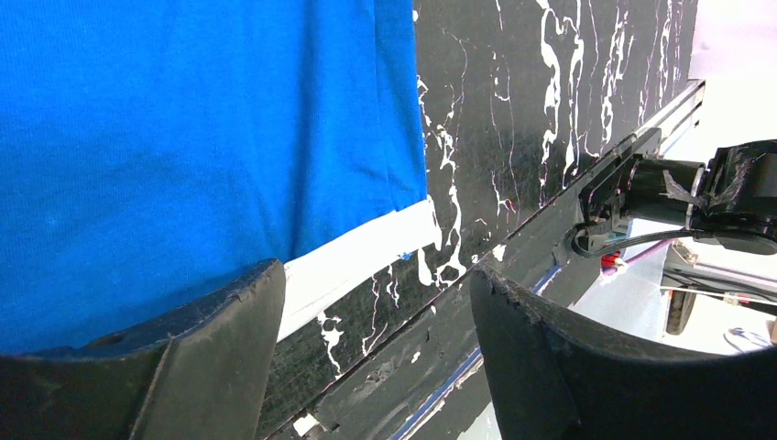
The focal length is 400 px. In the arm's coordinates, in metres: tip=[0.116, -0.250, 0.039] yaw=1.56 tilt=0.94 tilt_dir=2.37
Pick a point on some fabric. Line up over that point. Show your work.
Fabric: pixel (212, 141)
Where the gripper would land: (334, 254)
Gap right in the picture: about -0.048 m
Gap up in the picture: about 0.048 m
Picture right, in the arm's axes = (cos(yaw), sin(yaw)) = (cos(1.56), sin(1.56)) = (0.011, 1.000)
Picture up, in the arm's axes = (-sin(yaw), cos(yaw)) = (-1.000, 0.011)
Move = gap right * picture right + gap up * picture up = -0.048 * (0.011, 1.000) + 0.048 * (-1.000, 0.011) = (-0.049, -0.047) m
New position = tip + move = (0.116, -0.250) + (-0.049, -0.047) = (0.067, -0.297) m
Distance to move = sqrt((-0.049)^2 + (-0.047)^2) = 0.068 m
Lined up to begin with (within 0.02 m)? 0.068 >= 0.02, so no
